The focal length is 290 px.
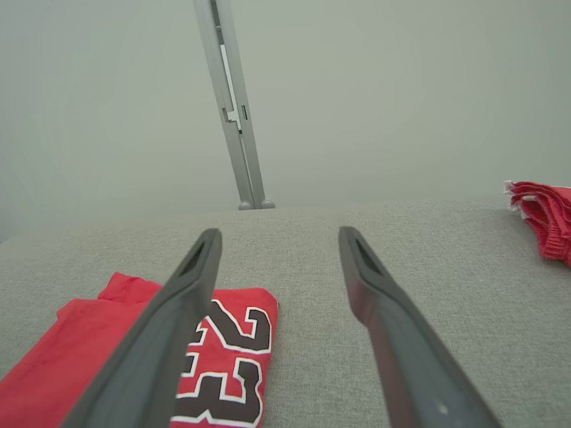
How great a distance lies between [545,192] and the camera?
0.31 meters

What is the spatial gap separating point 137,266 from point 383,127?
614 millimetres

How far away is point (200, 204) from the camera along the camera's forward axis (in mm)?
868

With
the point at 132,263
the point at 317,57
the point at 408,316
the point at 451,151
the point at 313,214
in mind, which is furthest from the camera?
the point at 451,151

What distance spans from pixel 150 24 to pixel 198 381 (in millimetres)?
780

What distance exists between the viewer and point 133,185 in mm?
862

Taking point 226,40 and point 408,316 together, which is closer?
point 408,316

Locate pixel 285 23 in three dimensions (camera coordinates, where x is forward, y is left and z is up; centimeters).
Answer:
(63.6, 0.0, 42.0)

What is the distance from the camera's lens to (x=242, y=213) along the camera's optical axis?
492 millimetres

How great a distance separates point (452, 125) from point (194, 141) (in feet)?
2.11

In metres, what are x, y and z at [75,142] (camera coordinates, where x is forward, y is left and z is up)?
(0.815, 0.618, 0.211)

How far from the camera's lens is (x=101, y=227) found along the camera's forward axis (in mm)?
523

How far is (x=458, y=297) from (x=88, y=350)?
315 mm

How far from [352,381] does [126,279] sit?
0.24 meters

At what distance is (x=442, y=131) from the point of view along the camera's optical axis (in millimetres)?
704

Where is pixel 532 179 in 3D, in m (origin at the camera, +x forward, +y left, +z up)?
(0.734, -0.603, 0.084)

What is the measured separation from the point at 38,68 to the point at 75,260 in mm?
667

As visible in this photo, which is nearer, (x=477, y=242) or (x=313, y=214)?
(x=477, y=242)

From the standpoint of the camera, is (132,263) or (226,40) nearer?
(132,263)

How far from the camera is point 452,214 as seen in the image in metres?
0.40

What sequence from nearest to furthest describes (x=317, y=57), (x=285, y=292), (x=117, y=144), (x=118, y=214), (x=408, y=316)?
(x=408, y=316)
(x=285, y=292)
(x=317, y=57)
(x=117, y=144)
(x=118, y=214)

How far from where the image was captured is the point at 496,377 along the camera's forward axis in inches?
7.99

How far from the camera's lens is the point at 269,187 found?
82.3 centimetres
